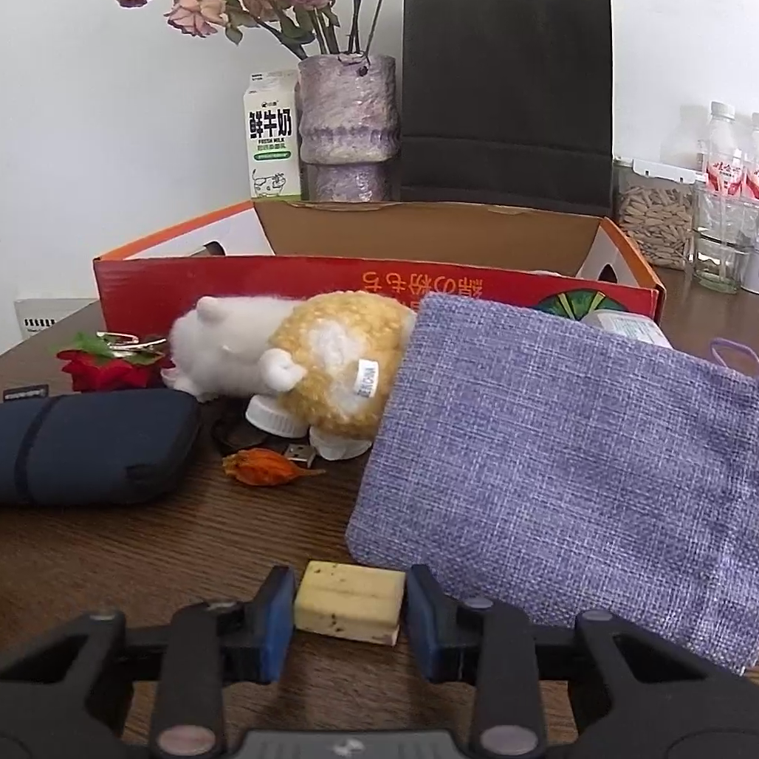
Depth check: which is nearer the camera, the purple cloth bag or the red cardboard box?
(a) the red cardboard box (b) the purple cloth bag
(b) the purple cloth bag
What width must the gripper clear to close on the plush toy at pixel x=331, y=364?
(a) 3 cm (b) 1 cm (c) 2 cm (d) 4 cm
(d) 4 cm
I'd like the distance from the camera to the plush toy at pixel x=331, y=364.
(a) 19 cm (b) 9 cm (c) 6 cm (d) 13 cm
(a) 19 cm
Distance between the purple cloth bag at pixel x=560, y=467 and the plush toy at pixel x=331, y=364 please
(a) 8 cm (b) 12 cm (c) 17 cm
(a) 8 cm
